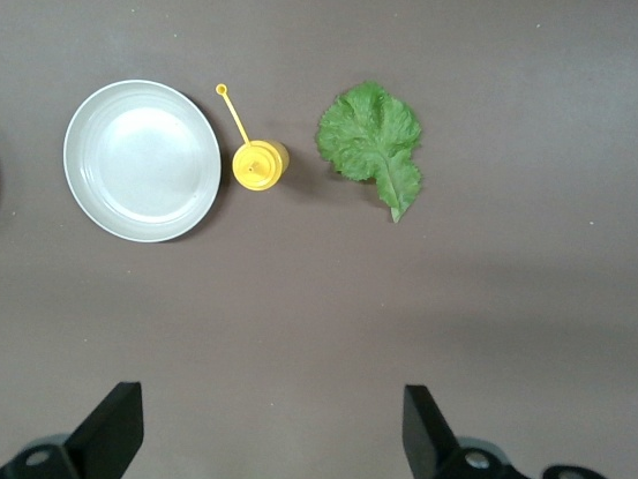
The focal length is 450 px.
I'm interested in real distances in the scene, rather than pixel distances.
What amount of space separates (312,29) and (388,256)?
0.969 feet

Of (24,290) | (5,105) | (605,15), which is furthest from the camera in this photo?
(24,290)

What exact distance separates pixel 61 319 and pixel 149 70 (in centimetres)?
36.0

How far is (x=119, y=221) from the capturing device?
1.856 feet

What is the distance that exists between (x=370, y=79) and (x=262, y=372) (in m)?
0.413

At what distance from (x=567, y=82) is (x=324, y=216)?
331 mm

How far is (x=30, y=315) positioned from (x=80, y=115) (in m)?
0.293

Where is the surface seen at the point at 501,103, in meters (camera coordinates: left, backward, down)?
(-0.220, -0.540, -0.165)

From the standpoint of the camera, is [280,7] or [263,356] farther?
[263,356]

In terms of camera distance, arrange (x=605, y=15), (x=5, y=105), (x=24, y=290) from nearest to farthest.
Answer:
(x=605, y=15)
(x=5, y=105)
(x=24, y=290)

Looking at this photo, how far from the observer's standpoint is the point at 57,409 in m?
0.640

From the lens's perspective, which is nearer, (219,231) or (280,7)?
(280,7)

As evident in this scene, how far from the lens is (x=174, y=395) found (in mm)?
632

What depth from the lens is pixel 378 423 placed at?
0.634 meters

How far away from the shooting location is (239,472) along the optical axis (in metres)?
0.656

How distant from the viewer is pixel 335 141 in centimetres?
54.5

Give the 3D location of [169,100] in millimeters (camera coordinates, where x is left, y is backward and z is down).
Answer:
(181, -530, -167)

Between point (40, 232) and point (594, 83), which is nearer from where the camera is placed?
point (594, 83)

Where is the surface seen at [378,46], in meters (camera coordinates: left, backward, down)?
(-0.071, -0.529, -0.230)

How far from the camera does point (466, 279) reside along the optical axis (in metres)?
0.588

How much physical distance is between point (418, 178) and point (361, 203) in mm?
76

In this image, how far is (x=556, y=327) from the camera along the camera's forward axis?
1.965 ft

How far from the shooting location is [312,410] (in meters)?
0.632
